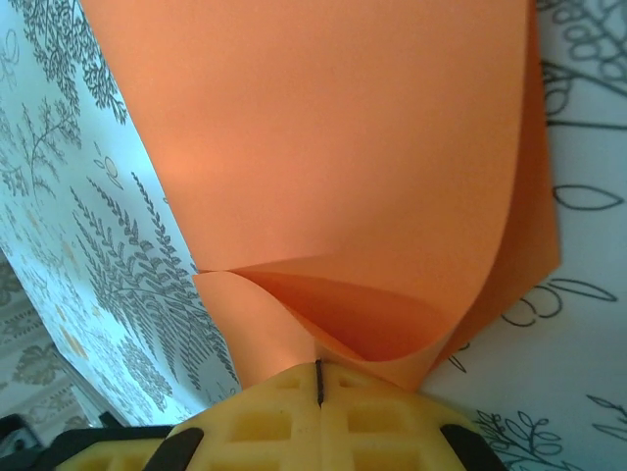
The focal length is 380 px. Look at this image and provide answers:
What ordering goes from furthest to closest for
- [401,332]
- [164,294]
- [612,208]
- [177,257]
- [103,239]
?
[103,239]
[164,294]
[177,257]
[401,332]
[612,208]

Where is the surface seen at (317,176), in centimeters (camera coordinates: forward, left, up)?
(6.8, 0.0, 1.0)

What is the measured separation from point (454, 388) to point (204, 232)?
7.2 centimetres

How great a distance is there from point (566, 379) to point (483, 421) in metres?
0.019

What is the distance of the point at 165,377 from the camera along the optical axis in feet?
0.649

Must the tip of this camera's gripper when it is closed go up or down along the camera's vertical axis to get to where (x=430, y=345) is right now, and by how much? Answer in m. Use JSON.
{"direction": "up", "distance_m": 0.016}

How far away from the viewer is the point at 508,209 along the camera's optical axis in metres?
0.048

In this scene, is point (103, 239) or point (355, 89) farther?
point (103, 239)

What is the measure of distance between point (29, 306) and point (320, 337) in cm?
64.9

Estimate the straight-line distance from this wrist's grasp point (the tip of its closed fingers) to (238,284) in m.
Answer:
0.033

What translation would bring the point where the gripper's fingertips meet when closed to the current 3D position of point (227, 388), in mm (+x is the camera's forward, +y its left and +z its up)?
(50, 35, -22)

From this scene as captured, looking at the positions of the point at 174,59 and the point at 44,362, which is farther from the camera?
the point at 44,362

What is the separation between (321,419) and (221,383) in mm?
93

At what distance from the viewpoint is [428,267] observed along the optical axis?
0.060 m

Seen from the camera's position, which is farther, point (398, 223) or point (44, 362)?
point (44, 362)

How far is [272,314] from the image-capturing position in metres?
0.097

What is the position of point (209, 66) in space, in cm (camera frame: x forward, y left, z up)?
(7.5, 2.1, 3.3)

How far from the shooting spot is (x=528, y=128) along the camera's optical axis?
0.043 meters

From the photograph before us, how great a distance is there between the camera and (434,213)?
5.6 cm

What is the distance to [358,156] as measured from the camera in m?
0.061

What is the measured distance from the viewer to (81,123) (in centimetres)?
13.1

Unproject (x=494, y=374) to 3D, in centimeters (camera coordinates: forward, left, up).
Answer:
(6.1, -2.9, -2.2)

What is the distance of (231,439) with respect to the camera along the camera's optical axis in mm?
61

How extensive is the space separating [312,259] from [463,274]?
0.032 metres

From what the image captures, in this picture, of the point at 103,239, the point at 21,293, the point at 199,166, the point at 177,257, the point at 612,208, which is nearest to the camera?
the point at 612,208

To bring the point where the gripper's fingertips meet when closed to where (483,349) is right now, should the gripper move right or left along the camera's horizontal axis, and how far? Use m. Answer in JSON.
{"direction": "right", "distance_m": 0.025}

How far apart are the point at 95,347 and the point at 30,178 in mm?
156
